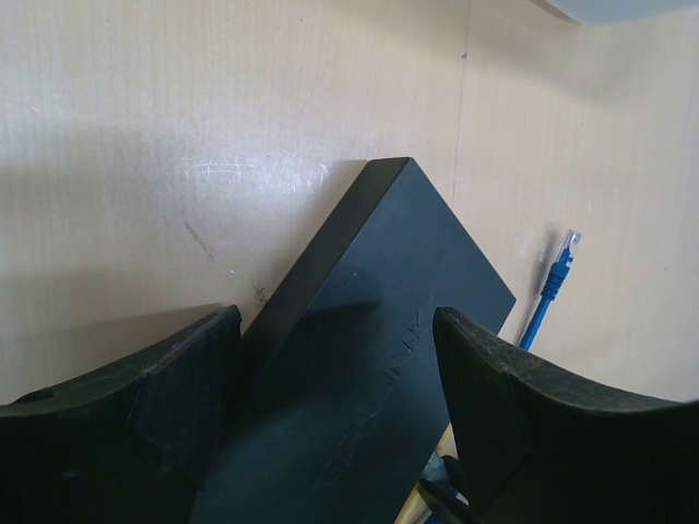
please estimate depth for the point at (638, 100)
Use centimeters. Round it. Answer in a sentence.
The distance between the lens and the point at (638, 100) is 30 centimeters.
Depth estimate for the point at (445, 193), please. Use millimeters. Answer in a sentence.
The point at (445, 193) has a depth from the camera of 201 millimeters.
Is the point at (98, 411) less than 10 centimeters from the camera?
Yep.
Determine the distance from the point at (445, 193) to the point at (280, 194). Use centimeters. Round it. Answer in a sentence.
The point at (445, 193) and the point at (280, 194) are 8 centimeters apart.
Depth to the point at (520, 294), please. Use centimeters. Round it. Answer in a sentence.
The point at (520, 294) lies at roughly 25 centimeters from the camera.
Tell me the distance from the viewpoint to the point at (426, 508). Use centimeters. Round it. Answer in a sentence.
Along the camera's viewing axis, the point at (426, 508) is 22 centimeters out.
